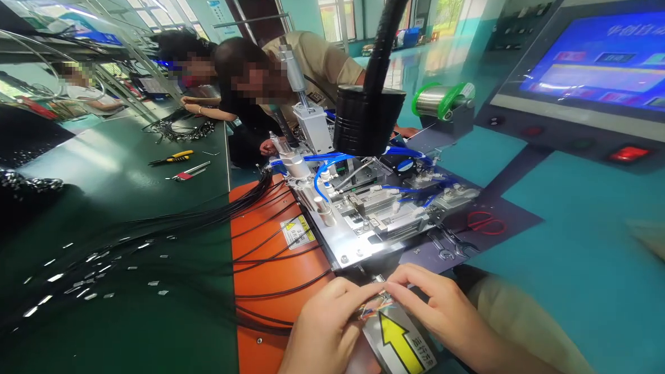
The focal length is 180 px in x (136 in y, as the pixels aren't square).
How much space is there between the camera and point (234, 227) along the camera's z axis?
0.386m

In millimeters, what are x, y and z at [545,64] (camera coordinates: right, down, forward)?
(279, -212, 228)

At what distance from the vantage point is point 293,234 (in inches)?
13.41

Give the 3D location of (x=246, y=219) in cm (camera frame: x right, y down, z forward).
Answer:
(-19.0, 9.7, 40.1)

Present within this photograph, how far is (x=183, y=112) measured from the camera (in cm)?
143.6

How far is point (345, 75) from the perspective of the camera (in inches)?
25.11

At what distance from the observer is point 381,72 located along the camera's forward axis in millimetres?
101

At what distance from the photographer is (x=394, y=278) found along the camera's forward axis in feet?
0.617

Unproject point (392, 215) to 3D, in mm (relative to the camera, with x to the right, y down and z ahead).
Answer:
(104, 65, 301)

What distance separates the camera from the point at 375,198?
350 mm

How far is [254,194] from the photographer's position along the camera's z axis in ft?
1.474

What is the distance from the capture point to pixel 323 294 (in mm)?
176
